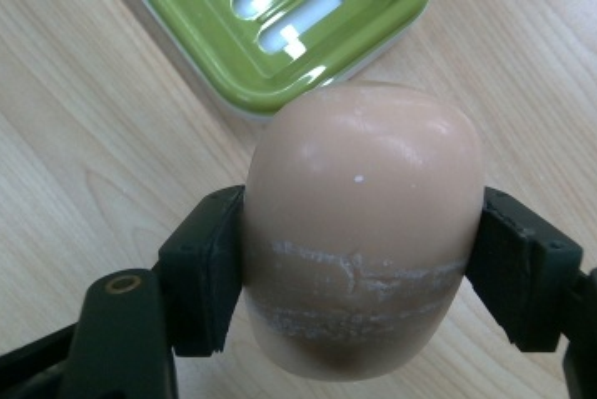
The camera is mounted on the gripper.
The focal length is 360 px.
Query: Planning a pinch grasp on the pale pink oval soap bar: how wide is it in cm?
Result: 5.4
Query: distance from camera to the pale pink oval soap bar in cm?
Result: 7.4
